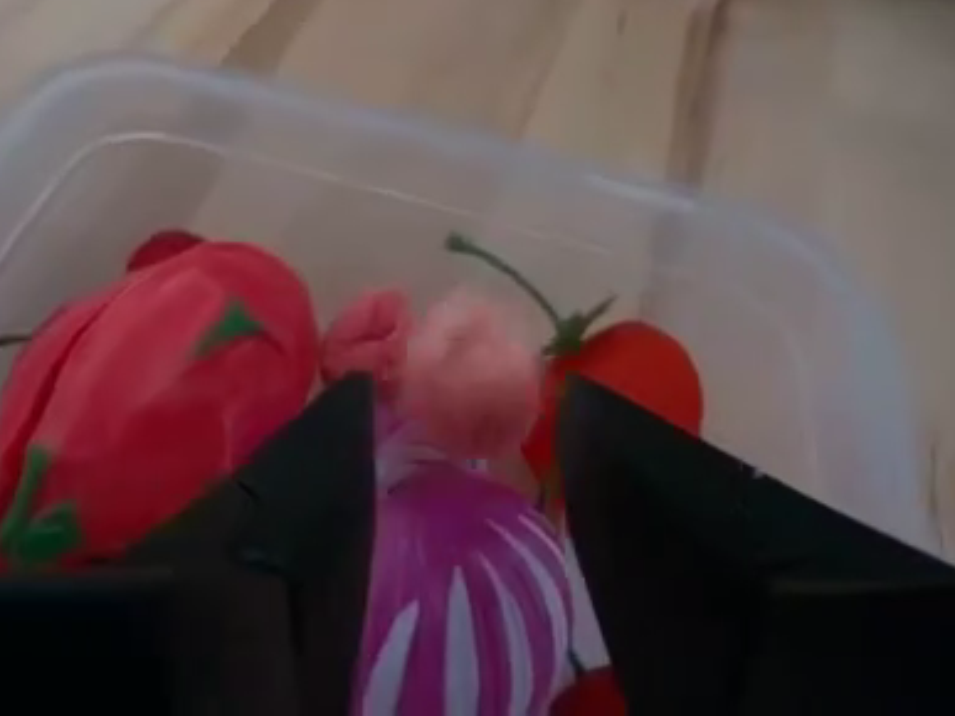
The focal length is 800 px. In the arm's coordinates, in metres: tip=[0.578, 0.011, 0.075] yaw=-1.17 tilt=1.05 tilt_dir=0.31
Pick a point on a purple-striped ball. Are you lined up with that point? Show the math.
Purple-striped ball: at (462, 593)
Going straight down, the gripper lands at: (435, 490)
Error right in the picture ~ 0.004 m
Error up in the picture ~ -0.017 m
Picture right, in the arm's axes = (cos(yaw), sin(yaw)) = (cos(-1.17), sin(-1.17)) = (0.390, -0.921)
Picture up, in the arm's axes = (-sin(yaw), cos(yaw)) = (0.921, 0.390)
Move = error right * picture right + error up * picture up = 0.004 * (0.390, -0.921) + (-0.017) * (0.921, 0.390) = (-0.014, -0.010) m
New position = tip + move = (0.578, 0.011) + (-0.014, -0.010) = (0.564, 0.001) m
Length of the move = sqrt((-0.014)**2 + (-0.010)**2) = 0.017 m
Lined up (within 0.02 m)? 0.017 < 0.02, so yes
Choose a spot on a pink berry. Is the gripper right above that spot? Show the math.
Pink berry: at (462, 374)
Going straight down, the gripper lands at: (435, 490)
Error right in the picture ~ 0.007 m
Error up in the picture ~ 0.023 m
Picture right, in the arm's axes = (cos(yaw), sin(yaw)) = (cos(-1.17), sin(-1.17)) = (0.390, -0.921)
Picture up, in the arm's axes = (-sin(yaw), cos(yaw)) = (0.921, 0.390)
Move = error right * picture right + error up * picture up = 0.007 * (0.390, -0.921) + 0.023 * (0.921, 0.390) = (0.024, 0.003) m
New position = tip + move = (0.578, 0.011) + (0.024, 0.003) = (0.602, 0.014) m
Length of the move = sqrt(0.024**2 + 0.003**2) = 0.024 m
Lined up (within 0.02 m)? 0.024 >= 0.02, so no
